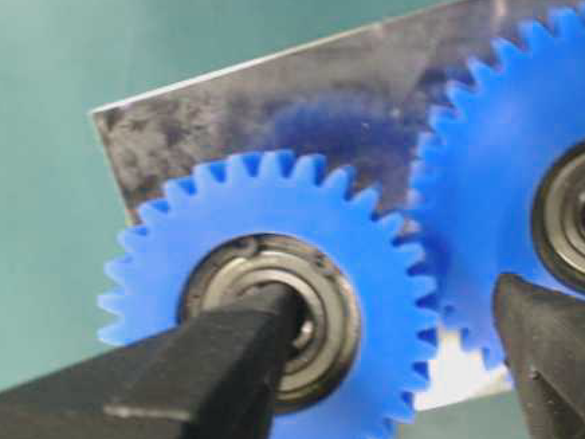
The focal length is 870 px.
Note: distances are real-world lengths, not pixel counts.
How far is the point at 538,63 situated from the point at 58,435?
0.372 feet

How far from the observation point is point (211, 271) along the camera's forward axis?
17.4 centimetres

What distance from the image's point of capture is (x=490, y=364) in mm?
181

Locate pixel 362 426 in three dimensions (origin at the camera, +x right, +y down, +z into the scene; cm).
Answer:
(1.4, 4.1, 17.1)

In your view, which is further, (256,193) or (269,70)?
(269,70)

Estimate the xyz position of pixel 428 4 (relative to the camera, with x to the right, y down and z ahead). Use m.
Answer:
(0.034, -0.054, 0.219)

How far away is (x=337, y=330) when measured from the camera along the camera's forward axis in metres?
0.172

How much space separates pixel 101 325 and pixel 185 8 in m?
0.095

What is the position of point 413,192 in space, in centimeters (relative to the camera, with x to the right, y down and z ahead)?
(2.4, -0.5, 17.3)

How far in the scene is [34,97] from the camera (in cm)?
24.6

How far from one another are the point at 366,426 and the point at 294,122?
0.079m

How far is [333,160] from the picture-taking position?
215mm

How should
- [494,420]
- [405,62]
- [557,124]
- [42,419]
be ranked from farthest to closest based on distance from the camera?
1. [494,420]
2. [405,62]
3. [557,124]
4. [42,419]

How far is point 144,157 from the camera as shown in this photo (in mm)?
224

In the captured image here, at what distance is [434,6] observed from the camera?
0.663ft

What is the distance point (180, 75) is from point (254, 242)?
80 mm

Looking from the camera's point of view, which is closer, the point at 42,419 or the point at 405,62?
the point at 42,419

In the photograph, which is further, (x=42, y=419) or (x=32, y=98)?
(x=32, y=98)

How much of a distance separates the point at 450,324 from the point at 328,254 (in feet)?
0.108

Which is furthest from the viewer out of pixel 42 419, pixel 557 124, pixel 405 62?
pixel 405 62

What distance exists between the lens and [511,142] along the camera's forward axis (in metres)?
0.166

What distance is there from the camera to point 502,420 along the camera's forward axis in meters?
0.243

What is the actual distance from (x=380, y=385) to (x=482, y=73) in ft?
0.209
